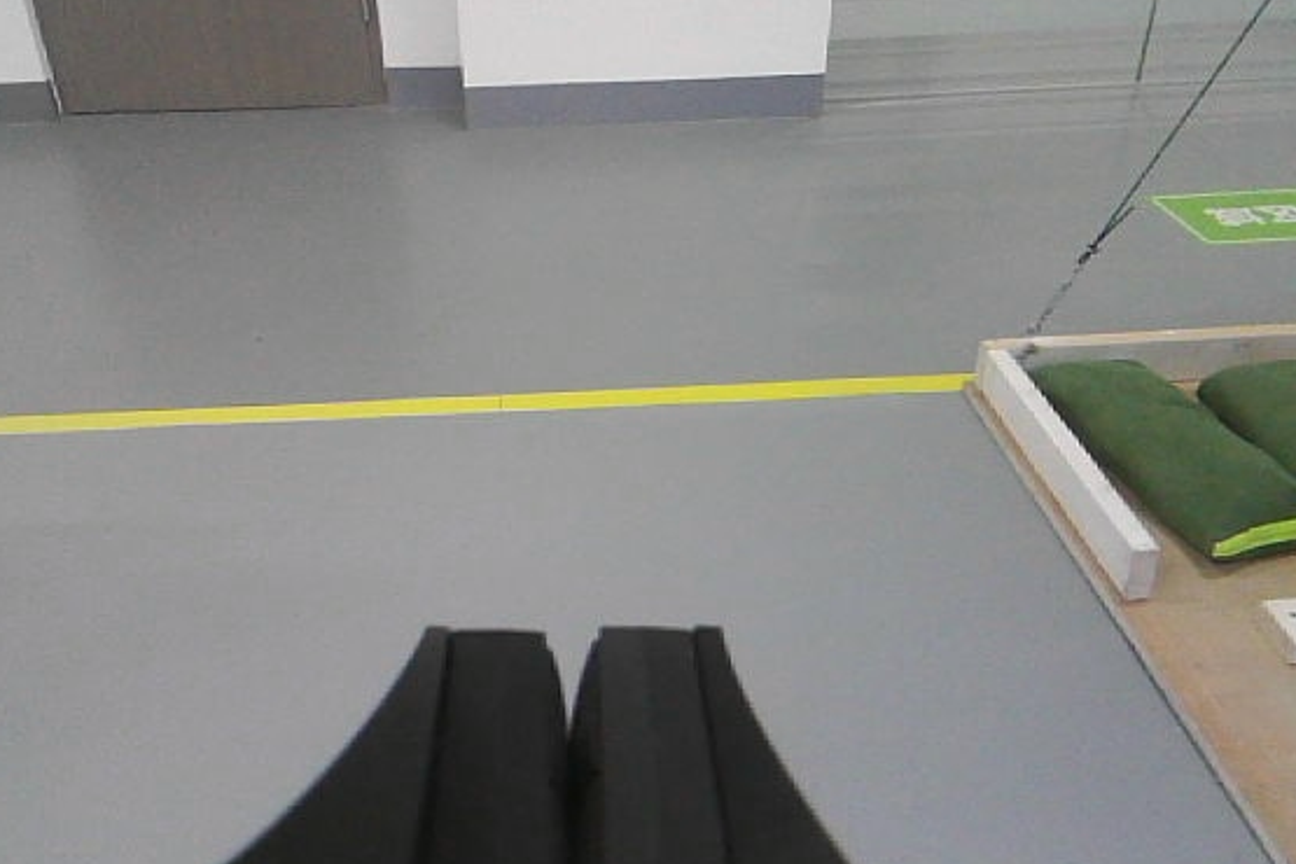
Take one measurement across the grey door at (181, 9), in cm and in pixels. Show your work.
True span ~ 91.3 cm
Opposite edges: (33, 9), (374, 9)
Span in the image = 374 - 33 = 341 px
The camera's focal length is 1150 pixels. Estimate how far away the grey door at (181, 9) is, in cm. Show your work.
Distance from the camera = focal length * true span / span in the image = 1150 * 91.3 / 341 = 307.9 cm
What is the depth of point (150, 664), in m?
1.392
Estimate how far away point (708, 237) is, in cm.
241.9
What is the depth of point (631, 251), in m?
2.374
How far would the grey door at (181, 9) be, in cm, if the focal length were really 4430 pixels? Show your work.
Distance from the camera = focal length * true span / span in the image = 4430 * 91.3 / 341 = 1186.1 cm
